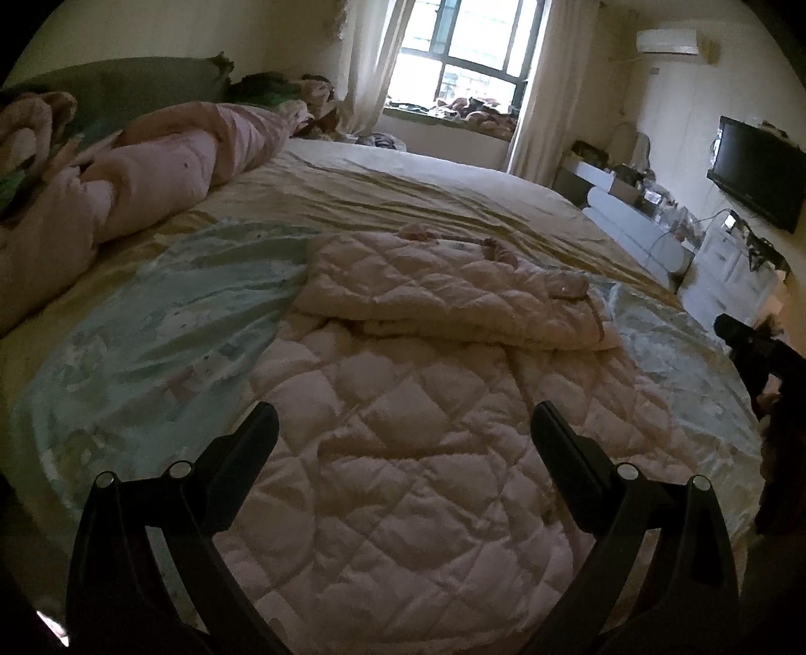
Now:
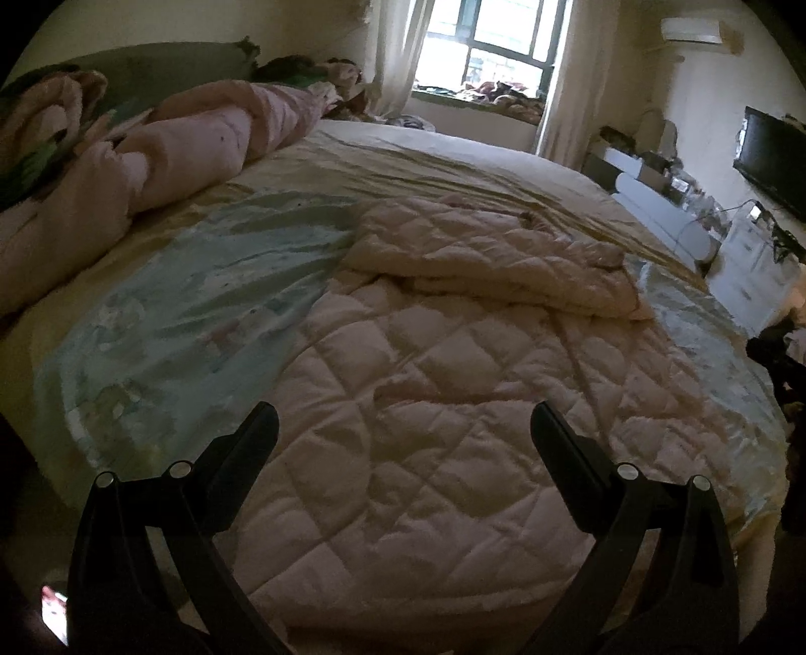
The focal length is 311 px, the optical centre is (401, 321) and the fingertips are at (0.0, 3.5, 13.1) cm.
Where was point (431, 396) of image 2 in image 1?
[374, 451]
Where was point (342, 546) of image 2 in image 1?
[291, 594]
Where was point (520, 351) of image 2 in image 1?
[471, 398]
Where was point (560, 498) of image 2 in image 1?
[504, 550]
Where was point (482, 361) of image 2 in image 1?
[429, 411]
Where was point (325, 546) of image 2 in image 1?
[276, 593]
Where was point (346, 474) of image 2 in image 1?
[291, 529]
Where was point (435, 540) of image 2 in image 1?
[376, 592]
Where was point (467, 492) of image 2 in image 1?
[406, 548]
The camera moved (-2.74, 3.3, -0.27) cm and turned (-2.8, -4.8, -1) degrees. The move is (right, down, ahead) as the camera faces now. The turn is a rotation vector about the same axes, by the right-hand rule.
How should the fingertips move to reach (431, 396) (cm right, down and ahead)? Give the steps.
Match in image 1: (374, 451)
Lens distortion: too large to triangulate
Depth: about 24.1 cm
Right of the camera: about 2.4 cm
Down from the camera: about 6.0 cm
From the fingertips = (right, down, depth) - fingertips = (2.4, 6.0, 24.1) - (0.0, 3.5, 13.1) = (2.4, 2.5, 11.0) cm
Would the fingertips close on that exact spot? no
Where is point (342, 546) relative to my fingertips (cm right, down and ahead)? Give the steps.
Match in image 1: (291, 594)
Lens distortion: too large to triangulate
Depth: about 15.3 cm
Right of the camera: about -3.6 cm
Down from the camera: about 13.9 cm
From the fingertips = (right, down, depth) - fingertips = (-3.6, 13.9, 15.3) - (0.0, 3.5, 13.1) = (-3.6, 10.4, 2.2) cm
Would the fingertips close on that exact spot? no
